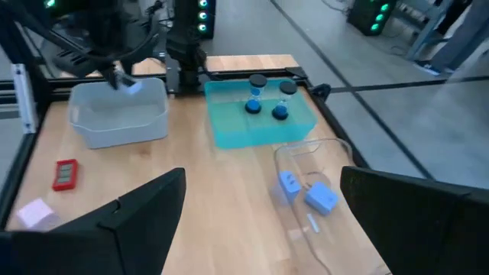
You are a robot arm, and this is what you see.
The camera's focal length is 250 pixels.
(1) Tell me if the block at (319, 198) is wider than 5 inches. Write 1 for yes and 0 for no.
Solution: 0
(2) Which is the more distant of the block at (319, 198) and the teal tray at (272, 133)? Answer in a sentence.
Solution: From the camera's viewpoint, the farther of the block at (319, 198) and the teal tray at (272, 133) is the teal tray.
